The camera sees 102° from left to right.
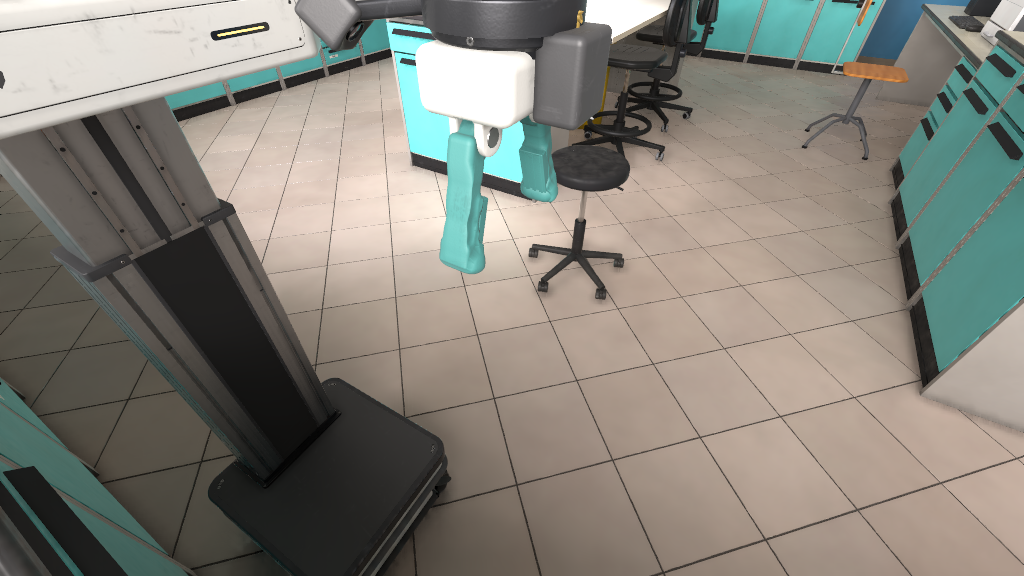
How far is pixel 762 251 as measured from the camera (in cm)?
215.0

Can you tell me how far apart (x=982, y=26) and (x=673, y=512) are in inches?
141.88

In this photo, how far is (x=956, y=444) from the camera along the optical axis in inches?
53.68

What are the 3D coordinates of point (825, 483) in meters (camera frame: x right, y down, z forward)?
(0.948, 0.591, 1.267)

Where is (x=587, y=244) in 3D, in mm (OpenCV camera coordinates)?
(394, -227, 2188)

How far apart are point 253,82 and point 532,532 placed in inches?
173.69

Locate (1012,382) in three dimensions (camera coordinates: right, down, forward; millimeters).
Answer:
(1587, 300, 1328)

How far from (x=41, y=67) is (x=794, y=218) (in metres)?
2.87

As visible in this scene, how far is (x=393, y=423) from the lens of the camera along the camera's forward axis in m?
1.14

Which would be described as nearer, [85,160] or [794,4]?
[85,160]

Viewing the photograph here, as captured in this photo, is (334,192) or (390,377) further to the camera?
(334,192)

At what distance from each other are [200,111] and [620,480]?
4.28m

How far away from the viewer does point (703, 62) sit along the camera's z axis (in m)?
4.98

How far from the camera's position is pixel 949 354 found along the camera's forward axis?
4.684 ft

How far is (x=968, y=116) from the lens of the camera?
1.95 m

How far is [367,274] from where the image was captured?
6.543ft

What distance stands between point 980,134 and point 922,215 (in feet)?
1.26

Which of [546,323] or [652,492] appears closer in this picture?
[652,492]

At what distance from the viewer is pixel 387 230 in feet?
7.46

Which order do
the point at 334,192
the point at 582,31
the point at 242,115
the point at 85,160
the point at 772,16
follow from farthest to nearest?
the point at 772,16, the point at 242,115, the point at 334,192, the point at 85,160, the point at 582,31

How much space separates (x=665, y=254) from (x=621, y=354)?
0.74 meters

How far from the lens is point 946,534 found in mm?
1163

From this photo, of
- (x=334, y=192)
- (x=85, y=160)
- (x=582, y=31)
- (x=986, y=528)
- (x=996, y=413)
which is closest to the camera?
(x=582, y=31)
